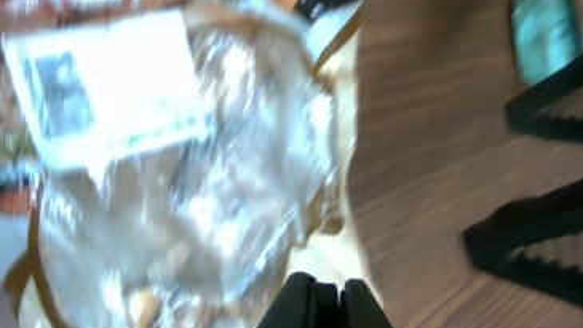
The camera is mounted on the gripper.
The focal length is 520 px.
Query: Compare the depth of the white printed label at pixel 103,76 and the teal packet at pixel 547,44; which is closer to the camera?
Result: The white printed label.
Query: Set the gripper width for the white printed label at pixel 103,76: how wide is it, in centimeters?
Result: Approximately 4.9 centimeters.
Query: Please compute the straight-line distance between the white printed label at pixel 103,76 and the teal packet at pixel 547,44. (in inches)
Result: Approximately 9.1 inches.
